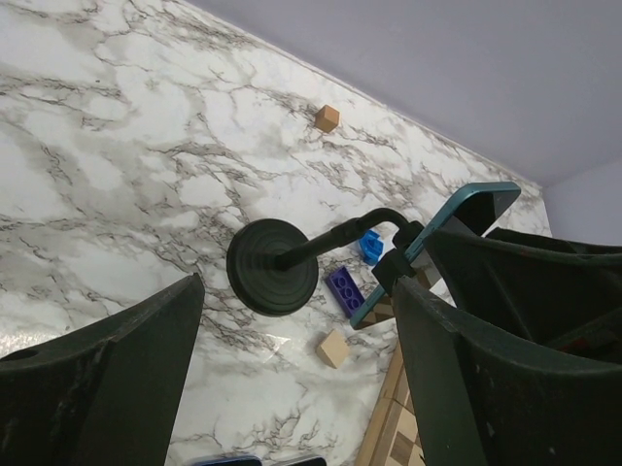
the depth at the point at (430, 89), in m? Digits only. 0.645
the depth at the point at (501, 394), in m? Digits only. 0.065
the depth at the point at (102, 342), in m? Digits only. 0.083
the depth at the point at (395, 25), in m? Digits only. 0.524
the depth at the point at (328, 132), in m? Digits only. 0.558
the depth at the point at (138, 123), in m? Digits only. 0.397
